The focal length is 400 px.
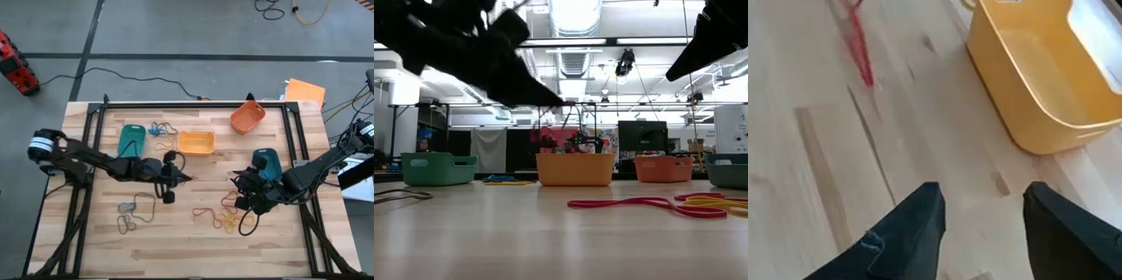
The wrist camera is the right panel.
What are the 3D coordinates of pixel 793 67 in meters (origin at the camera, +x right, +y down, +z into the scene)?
(-0.108, -0.055, 0.307)

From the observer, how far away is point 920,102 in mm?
321

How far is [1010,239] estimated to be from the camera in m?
0.279

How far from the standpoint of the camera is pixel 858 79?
31.7cm

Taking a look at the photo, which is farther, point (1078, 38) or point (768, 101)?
point (1078, 38)

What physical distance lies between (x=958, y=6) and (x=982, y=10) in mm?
91

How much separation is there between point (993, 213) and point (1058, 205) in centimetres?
20.2

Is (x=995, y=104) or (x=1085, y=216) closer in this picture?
(x=1085, y=216)

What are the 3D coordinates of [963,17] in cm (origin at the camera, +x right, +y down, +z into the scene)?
(2.8, -12.1, 38.9)

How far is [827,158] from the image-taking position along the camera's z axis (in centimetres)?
27.6

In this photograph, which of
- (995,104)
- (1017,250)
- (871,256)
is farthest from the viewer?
(995,104)

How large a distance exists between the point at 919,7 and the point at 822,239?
23.5 cm

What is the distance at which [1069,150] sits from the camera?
1.101 ft

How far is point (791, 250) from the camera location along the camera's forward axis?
0.787ft

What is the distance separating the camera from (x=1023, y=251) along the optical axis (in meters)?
0.277

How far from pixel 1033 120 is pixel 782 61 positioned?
194 mm

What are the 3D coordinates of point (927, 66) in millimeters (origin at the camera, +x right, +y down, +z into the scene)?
(-6, -64, 343)

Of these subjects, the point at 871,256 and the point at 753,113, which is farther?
the point at 753,113

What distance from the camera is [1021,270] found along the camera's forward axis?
0.269 meters

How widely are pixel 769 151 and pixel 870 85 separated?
0.092 meters

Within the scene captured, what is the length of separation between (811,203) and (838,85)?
98mm

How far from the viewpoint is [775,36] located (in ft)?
1.044

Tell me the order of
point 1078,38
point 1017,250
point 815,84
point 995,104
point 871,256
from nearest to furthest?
1. point 871,256
2. point 1017,250
3. point 815,84
4. point 995,104
5. point 1078,38
